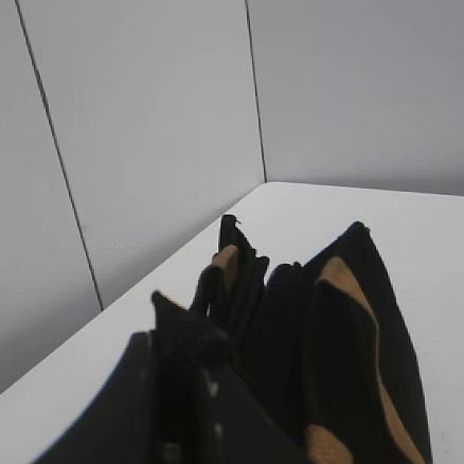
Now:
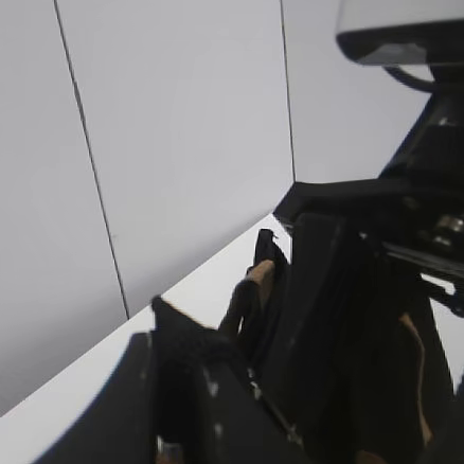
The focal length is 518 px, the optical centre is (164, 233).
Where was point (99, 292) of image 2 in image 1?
[71, 285]
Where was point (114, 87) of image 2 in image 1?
[78, 70]
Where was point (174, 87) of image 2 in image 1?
[140, 70]
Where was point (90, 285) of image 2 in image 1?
[61, 277]
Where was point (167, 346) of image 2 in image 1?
on the gripper
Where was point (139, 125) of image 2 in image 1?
[105, 110]
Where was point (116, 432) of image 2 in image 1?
on the gripper
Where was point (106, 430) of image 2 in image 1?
on the gripper
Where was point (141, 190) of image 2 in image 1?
[110, 177]
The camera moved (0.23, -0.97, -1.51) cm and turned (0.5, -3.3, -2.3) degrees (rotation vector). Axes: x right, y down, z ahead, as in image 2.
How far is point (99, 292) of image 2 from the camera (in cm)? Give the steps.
Match in image 1: (71, 285)
Lens distortion: small
With the camera's turn undone = (71, 285) rotated by (-0.5, 3.3, 2.3) degrees = (99, 286)
Disparity in y = 286 - 292 = -6 px, too small to triangulate
Depth by eye ≈ 61.3 cm
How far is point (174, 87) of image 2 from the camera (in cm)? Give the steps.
Match in image 1: (140, 70)
Lens distortion: small
With the camera's turn undone = (140, 70) rotated by (-0.5, 3.3, 2.3) degrees = (176, 75)
Disparity in y = 75 - 87 = -12 px
Pixels from centre = 75 - 233 = -158 px
Depth = (focal length × move down - pixels from centre × move ahead) / disparity = (518 × (-0.97) - (-158) × (-1.51)) / (-12) = (-502.46 - 238.58) / (-12) = -741.04 / (-12) = 61.8 cm
